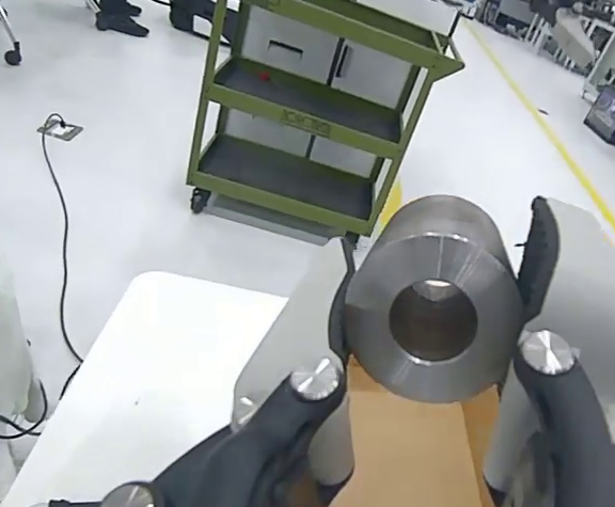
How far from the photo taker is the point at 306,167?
191.4cm

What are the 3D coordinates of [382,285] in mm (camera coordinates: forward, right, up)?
(106, 15, -7)

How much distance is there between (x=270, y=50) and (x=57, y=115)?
85.1 centimetres

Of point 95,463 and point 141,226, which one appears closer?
point 95,463

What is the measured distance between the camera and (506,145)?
288.3cm

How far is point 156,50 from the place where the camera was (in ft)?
9.118

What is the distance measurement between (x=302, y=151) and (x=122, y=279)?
31.13 inches

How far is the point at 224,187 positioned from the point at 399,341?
1679 millimetres

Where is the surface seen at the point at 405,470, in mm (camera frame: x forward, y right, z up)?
(528, 99, -227)

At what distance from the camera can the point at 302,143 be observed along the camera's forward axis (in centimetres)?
192.7

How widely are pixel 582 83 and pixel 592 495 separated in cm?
560.7

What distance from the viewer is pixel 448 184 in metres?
2.314

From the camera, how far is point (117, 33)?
2836 mm

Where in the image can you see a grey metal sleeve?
(430,315)

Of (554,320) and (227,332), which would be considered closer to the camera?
(554,320)

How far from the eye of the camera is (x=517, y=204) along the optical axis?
7.642 feet

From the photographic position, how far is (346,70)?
5.807ft

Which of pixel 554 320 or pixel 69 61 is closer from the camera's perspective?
pixel 554 320
